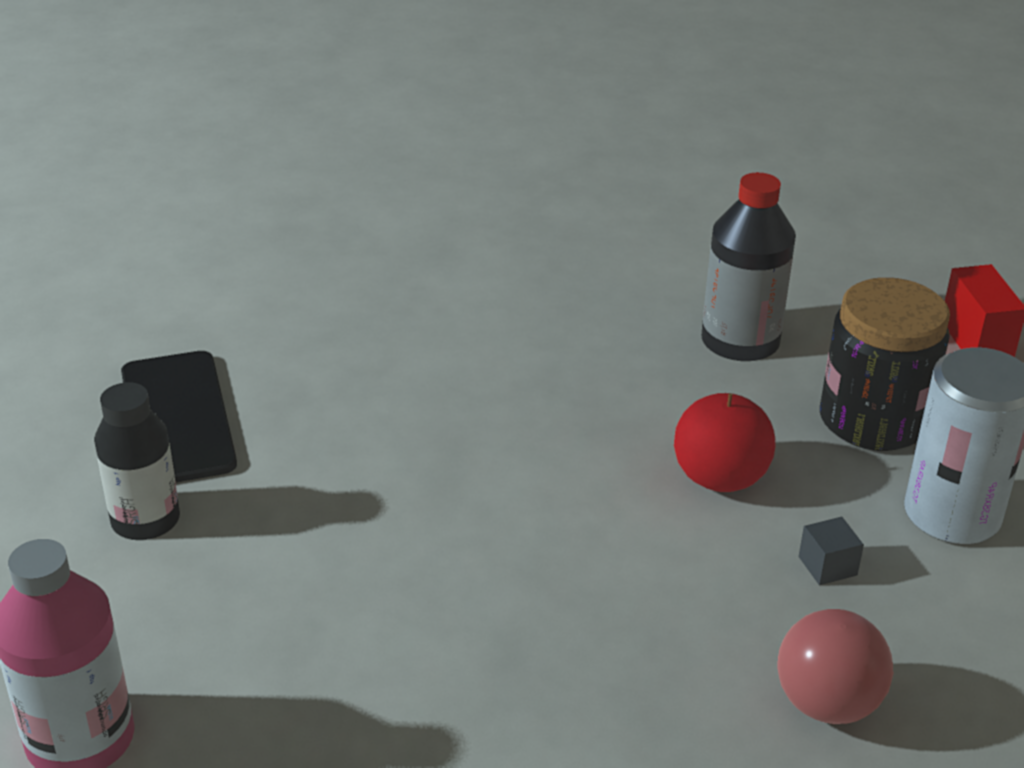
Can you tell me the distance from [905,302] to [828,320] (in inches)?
6.50

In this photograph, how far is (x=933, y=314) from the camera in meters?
1.077

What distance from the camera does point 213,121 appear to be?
1504mm

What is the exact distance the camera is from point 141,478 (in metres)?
1.006

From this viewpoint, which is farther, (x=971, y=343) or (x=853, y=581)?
(x=971, y=343)

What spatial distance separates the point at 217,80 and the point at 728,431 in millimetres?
770

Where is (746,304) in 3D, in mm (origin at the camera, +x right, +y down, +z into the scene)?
(177, -60, 1173)

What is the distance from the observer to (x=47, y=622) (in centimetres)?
82.1

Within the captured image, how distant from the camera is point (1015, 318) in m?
1.183

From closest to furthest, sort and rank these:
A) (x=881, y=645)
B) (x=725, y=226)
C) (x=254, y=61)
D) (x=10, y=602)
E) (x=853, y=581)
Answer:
(x=10, y=602)
(x=881, y=645)
(x=853, y=581)
(x=725, y=226)
(x=254, y=61)

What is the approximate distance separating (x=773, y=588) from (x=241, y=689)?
1.134ft

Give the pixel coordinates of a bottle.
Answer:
(135,464)

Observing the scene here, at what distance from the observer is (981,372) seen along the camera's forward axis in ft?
3.265

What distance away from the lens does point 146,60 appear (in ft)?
5.270

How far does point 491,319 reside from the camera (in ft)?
4.088

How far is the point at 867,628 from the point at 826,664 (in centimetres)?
3.5

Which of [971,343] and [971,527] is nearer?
[971,527]

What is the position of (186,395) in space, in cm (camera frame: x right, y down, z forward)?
(-24.1, 0.9, 114.9)
